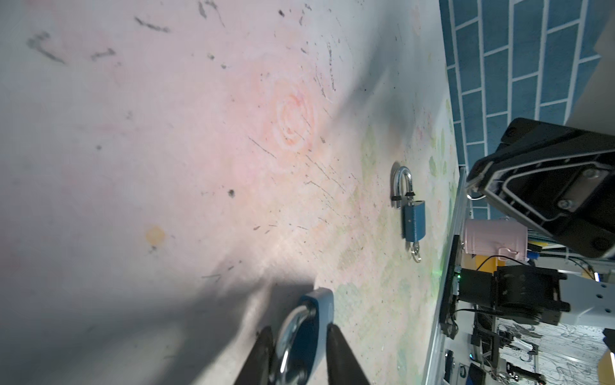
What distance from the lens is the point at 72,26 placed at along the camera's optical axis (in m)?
0.061

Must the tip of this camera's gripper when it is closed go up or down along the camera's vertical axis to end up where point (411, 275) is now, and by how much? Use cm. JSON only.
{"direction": "down", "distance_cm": 2.8}

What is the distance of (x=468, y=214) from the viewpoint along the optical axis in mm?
630

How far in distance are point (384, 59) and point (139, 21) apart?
20.4 centimetres

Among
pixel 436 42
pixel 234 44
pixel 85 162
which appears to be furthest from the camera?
pixel 436 42

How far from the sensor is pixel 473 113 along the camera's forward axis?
1.646 feet

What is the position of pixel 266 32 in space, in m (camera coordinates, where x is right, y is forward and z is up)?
(-0.017, 0.107, 0.083)

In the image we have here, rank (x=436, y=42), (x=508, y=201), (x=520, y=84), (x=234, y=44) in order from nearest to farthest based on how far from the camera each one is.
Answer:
(x=234, y=44), (x=508, y=201), (x=436, y=42), (x=520, y=84)

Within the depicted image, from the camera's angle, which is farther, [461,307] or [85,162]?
[461,307]

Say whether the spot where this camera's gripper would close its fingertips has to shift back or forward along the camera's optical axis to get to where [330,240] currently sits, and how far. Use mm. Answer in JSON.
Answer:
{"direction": "forward", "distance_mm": 55}

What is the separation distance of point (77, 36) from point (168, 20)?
28 mm

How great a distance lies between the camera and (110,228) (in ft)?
0.220

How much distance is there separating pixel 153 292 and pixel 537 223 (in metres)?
0.230

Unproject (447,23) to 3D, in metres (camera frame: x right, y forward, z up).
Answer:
(0.291, 0.423, 0.342)

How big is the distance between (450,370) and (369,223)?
1.453ft

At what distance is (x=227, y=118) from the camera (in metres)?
0.094

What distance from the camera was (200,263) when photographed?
0.087 m

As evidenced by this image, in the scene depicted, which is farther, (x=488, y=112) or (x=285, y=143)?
(x=488, y=112)

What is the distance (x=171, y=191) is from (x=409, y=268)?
0.281 m

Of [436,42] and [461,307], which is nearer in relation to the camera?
[436,42]

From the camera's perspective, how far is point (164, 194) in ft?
0.253

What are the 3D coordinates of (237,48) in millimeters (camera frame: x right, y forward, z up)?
(-28, 96, 68)

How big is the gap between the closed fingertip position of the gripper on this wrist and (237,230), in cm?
5.0

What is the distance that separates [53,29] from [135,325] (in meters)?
0.083

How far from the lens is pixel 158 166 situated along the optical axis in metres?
0.076

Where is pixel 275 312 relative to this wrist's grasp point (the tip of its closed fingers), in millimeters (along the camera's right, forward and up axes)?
(-12, 21, 0)

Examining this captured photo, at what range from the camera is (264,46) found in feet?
0.349
